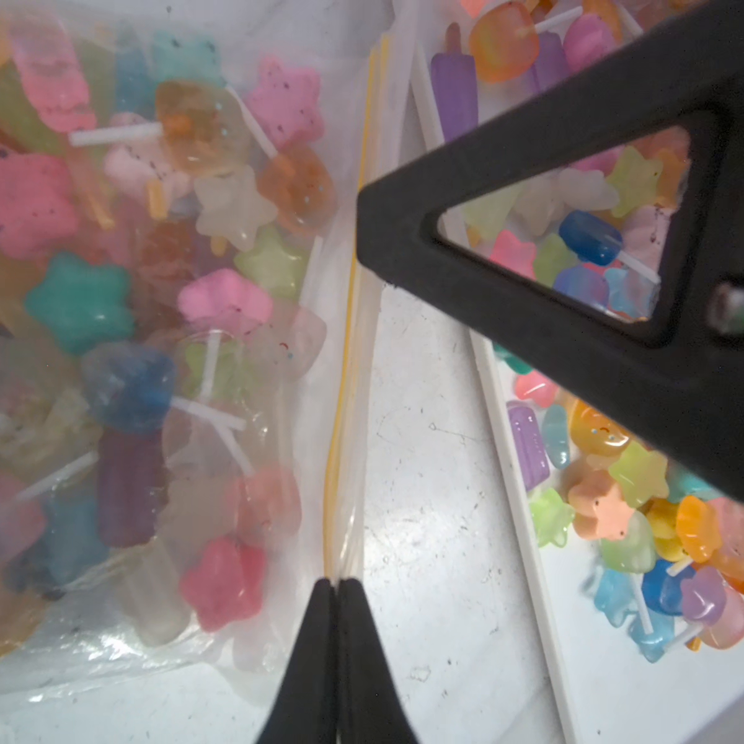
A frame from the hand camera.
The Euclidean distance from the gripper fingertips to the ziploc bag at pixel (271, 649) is 5.2 centimetres.
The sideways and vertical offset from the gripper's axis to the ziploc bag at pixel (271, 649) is 2.2 centimetres to the left and 4.4 centimetres down.
